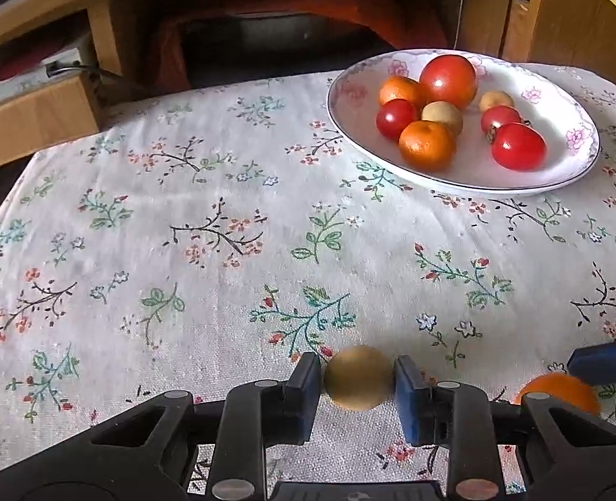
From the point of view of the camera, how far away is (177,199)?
0.243 m

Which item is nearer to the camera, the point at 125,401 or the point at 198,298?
the point at 125,401

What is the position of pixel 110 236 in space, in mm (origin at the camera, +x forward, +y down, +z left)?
(225, -9, 117)

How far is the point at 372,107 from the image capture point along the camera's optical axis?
0.901 ft

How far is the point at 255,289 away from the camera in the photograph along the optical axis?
195 mm

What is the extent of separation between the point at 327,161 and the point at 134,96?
0.219m

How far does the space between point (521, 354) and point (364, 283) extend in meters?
0.081

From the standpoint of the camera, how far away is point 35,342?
175mm

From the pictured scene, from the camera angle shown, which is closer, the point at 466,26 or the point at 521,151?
the point at 521,151

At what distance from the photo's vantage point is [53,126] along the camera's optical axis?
0.296 m

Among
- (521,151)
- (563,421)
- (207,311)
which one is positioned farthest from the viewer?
(521,151)

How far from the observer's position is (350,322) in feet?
0.595

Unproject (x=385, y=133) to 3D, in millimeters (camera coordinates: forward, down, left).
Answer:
(249, -74, -47)

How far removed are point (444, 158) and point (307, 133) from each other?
104 mm

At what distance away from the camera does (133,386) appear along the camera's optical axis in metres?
0.162

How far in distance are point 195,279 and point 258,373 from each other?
6.1 centimetres

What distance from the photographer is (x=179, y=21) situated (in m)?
0.352

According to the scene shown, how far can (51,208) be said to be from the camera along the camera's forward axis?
24.5 centimetres

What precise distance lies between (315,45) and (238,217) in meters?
0.273

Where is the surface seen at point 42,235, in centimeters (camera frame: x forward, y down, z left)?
(22.8, -1.2, 17.3)

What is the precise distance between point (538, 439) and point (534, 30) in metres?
0.406

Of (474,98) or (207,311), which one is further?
(474,98)

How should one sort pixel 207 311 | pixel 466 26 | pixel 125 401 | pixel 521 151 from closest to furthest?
pixel 125 401
pixel 207 311
pixel 521 151
pixel 466 26
